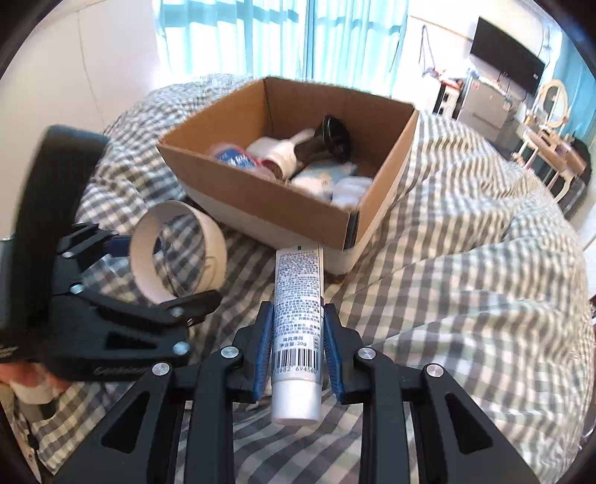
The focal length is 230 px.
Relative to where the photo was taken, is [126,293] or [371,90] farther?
[371,90]

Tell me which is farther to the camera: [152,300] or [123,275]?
[123,275]

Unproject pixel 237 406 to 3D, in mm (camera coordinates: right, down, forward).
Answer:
(-50, 129, 152)

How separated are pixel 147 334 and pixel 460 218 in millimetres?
303

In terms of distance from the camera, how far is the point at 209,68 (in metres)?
0.904

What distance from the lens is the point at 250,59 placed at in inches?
43.85

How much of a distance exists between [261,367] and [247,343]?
0.012 metres

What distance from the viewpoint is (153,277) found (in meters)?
0.167

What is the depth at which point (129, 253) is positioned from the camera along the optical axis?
0.154m

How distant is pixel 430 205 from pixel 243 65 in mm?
1514

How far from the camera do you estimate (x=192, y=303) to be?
13.1 centimetres

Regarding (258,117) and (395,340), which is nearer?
(395,340)

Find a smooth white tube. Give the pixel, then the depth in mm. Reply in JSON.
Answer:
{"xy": [297, 309], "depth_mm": 105}

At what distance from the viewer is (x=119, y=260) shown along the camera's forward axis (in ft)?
0.620

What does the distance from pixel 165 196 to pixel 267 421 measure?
0.288 metres

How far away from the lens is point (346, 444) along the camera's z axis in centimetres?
8.9

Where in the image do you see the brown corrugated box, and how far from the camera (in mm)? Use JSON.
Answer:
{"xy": [261, 197], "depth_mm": 156}

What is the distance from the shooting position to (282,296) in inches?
4.40

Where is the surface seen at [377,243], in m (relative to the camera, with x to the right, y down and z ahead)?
(0.083, -0.007, 0.231)
